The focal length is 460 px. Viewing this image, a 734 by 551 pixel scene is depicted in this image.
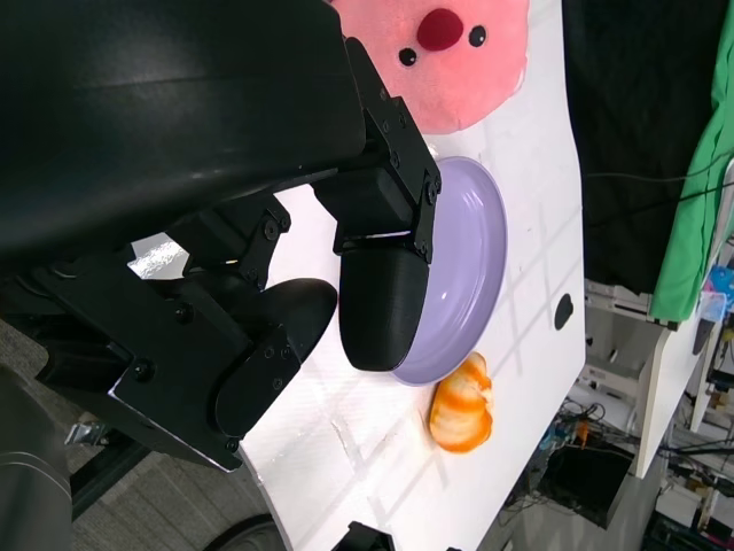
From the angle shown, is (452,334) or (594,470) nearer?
(452,334)

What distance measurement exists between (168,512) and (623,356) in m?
3.163

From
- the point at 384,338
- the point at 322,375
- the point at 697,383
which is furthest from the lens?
the point at 697,383

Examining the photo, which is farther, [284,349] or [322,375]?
[322,375]

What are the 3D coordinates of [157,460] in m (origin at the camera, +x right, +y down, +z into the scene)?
(-0.474, 0.407, 0.991)

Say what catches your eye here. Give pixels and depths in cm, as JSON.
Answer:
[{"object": "doll", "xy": [458, 52], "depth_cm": 24.8}]

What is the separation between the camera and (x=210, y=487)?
3.619ft

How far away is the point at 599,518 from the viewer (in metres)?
2.401

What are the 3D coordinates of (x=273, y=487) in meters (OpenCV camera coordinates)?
(-0.074, 0.157, 0.336)

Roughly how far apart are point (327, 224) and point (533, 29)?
1.061 feet

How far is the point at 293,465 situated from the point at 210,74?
33.2 cm

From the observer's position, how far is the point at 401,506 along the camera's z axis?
477mm

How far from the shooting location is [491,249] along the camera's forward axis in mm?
467

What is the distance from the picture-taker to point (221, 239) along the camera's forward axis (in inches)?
4.70

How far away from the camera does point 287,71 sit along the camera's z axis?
0.076 meters

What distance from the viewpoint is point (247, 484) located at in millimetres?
1185

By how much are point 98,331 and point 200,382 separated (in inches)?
0.87

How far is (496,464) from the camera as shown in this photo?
2.101 ft
